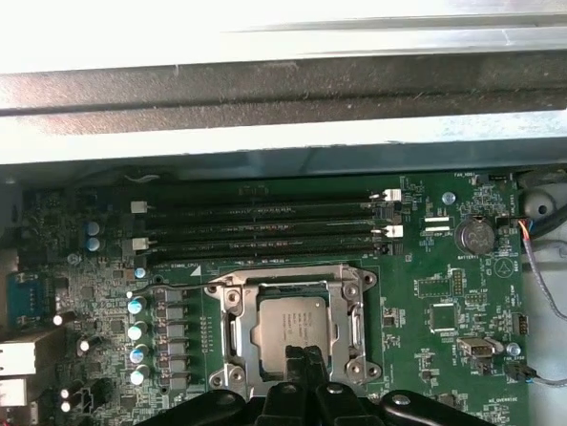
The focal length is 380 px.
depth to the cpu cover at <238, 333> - 9in
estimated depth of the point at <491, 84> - 3in
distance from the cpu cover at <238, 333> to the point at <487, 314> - 6in
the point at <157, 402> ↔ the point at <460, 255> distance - 8in
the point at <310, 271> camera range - 9in
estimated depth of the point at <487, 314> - 9in
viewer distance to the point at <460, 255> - 9in
